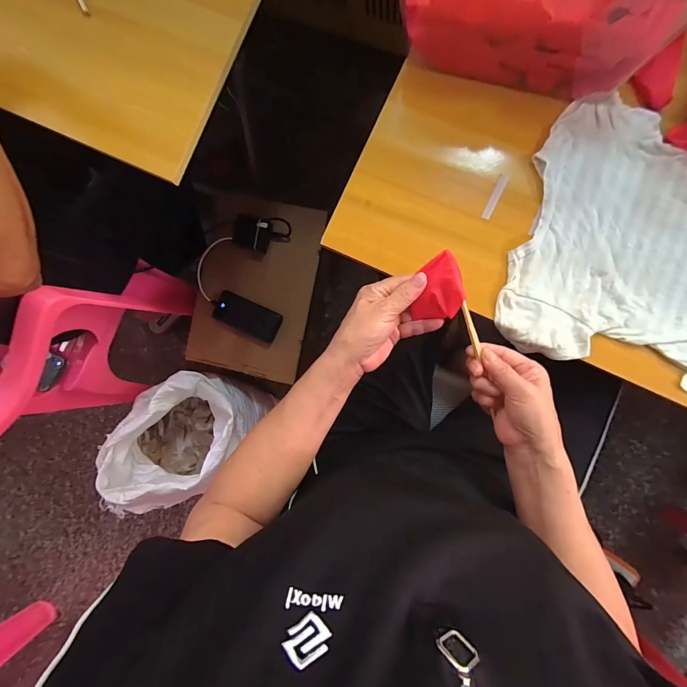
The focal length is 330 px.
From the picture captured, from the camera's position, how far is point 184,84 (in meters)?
0.47

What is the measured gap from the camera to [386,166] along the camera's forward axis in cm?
44.5

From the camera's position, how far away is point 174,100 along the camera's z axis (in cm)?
46.9

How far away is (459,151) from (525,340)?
0.846 ft

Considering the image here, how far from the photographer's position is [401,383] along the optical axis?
47.7 centimetres

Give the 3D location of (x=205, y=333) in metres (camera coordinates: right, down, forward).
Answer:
(-0.326, -0.024, 0.781)

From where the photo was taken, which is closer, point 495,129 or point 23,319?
point 495,129

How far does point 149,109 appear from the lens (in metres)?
0.47

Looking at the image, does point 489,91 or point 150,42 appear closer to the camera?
point 489,91

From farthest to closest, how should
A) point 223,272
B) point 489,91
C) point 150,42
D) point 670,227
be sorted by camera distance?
point 223,272, point 150,42, point 489,91, point 670,227

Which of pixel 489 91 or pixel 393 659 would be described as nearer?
pixel 393 659

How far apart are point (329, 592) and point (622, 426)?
0.96 m

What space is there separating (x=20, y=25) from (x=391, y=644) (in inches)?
33.39

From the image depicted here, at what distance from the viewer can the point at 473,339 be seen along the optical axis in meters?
0.35

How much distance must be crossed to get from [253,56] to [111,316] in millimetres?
716

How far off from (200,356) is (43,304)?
320mm

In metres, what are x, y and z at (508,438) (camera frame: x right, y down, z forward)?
(0.177, 0.102, 0.356)

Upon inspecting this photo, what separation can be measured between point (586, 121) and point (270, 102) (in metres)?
0.80

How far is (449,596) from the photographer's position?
0.20 metres

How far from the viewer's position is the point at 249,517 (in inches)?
12.88

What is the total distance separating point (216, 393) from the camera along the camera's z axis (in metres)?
0.75

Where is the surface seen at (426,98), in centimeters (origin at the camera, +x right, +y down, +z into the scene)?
(11.2, -32.9, 44.4)

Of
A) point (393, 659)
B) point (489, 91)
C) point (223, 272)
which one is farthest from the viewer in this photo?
point (223, 272)
